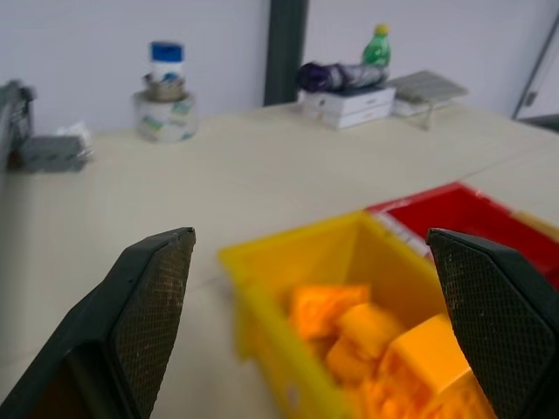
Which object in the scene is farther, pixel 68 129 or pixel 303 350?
pixel 68 129

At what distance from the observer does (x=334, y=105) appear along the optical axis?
1.993 ft

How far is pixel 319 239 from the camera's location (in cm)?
24.2

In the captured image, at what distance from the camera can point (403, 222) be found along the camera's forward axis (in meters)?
0.29

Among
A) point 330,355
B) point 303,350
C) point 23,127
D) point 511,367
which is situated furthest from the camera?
point 23,127

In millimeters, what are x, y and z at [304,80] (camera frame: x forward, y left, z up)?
(591, -43, 225)

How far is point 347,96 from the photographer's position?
0.61m

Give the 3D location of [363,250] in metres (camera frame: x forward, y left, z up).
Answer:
(0.255, -0.062, -0.029)

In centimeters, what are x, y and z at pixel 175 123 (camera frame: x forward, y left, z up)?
(50.6, 15.3, 13.0)

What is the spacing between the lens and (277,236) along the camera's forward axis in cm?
23.0

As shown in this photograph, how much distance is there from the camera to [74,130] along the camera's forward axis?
45.7 cm

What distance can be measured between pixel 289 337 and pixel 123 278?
0.11 meters

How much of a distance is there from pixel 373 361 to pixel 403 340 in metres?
0.02

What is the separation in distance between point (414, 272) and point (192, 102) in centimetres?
42.4

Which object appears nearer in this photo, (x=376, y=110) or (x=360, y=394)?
(x=360, y=394)

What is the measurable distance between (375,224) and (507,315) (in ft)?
0.60

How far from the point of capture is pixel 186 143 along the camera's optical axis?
519mm

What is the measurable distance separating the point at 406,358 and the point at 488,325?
12.4 cm

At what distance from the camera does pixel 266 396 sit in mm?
212

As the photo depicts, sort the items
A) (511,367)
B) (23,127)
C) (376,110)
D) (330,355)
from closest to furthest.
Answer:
(511,367), (330,355), (23,127), (376,110)

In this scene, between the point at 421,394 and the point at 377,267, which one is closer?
the point at 421,394

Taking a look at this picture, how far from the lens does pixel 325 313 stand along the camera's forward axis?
0.22 m

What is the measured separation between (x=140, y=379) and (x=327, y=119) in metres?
0.61
